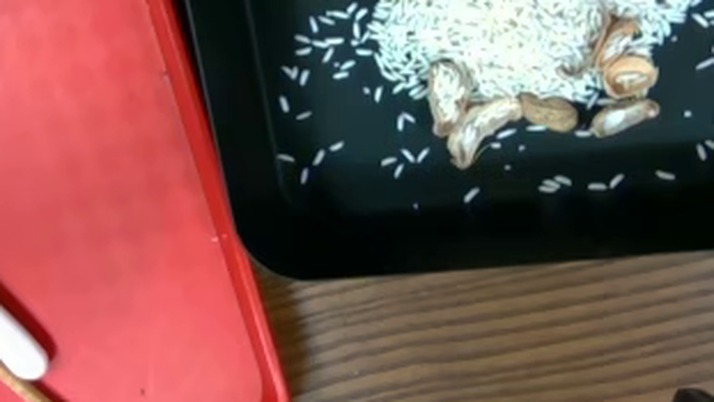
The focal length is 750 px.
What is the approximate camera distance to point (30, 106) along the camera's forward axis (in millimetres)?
303

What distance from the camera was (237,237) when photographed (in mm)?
277

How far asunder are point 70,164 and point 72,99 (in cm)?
2.9

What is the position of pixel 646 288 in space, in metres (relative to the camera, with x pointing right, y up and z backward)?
(0.113, -0.034, -0.304)

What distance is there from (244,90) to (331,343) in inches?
4.67

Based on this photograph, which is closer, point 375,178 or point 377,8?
point 377,8

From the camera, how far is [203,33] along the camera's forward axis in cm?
25.9

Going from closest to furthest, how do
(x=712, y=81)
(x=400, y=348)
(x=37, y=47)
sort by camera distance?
(x=712, y=81), (x=37, y=47), (x=400, y=348)

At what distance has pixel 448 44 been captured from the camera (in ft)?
0.896

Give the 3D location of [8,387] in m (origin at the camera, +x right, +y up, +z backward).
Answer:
(-0.171, -0.091, -0.360)

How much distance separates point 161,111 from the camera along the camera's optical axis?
0.975ft

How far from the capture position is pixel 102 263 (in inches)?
12.89

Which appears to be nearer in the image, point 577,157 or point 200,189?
point 577,157

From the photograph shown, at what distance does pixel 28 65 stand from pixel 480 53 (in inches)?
7.17

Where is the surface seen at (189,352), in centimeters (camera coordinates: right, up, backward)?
(-7.7, -6.9, -34.1)

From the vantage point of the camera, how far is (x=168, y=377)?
34.7 cm

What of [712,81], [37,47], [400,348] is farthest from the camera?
[400,348]

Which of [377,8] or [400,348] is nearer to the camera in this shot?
[377,8]

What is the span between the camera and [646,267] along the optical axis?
0.988 feet

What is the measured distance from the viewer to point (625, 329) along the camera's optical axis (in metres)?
0.312

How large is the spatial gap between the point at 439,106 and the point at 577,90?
0.050 meters

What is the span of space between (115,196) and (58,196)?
2.7 cm

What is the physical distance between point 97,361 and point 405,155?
178 millimetres
